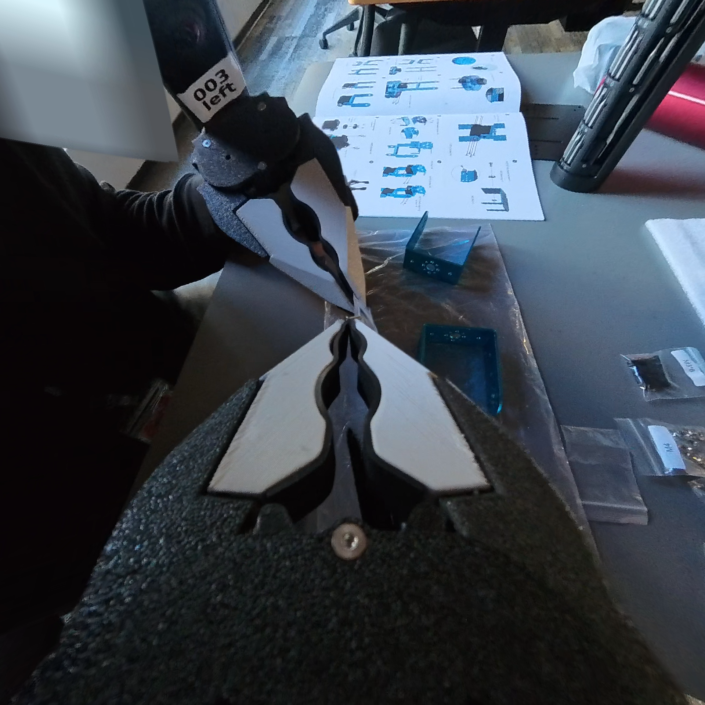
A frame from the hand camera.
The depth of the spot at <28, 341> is 22.1 centimetres.
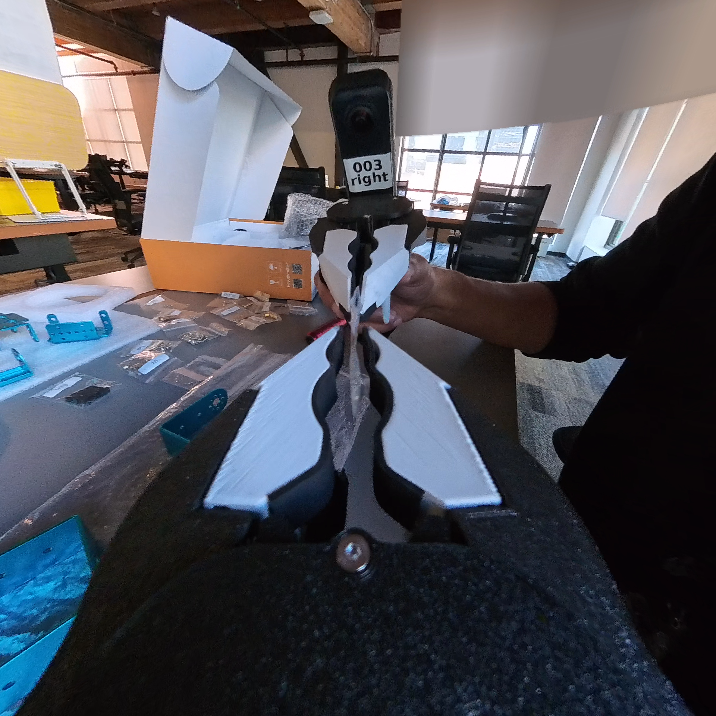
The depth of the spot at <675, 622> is 18.5 centimetres.
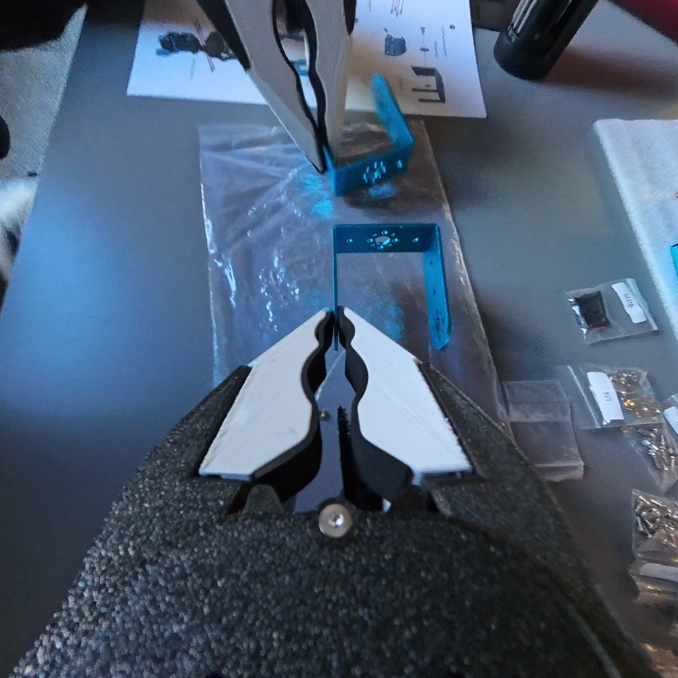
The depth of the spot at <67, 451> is 15.5 centimetres.
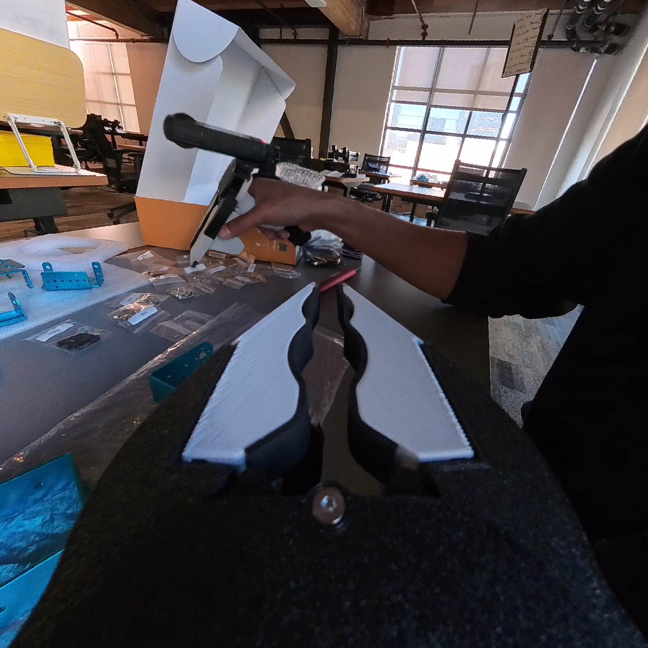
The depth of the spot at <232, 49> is 53.1 centimetres.
